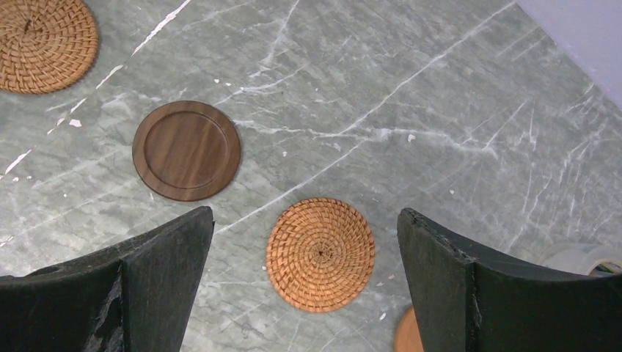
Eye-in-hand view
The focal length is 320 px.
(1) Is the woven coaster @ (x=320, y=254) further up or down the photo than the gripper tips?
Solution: Down
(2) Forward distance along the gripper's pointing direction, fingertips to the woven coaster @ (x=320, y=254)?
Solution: Approx. 5.5 cm
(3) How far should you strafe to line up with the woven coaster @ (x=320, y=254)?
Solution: Right 0.9 cm
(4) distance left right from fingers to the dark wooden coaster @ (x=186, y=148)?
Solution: Left 10.9 cm
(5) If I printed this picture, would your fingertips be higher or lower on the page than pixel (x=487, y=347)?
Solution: Higher
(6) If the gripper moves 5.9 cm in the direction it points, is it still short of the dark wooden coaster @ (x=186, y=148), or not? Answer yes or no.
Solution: Yes
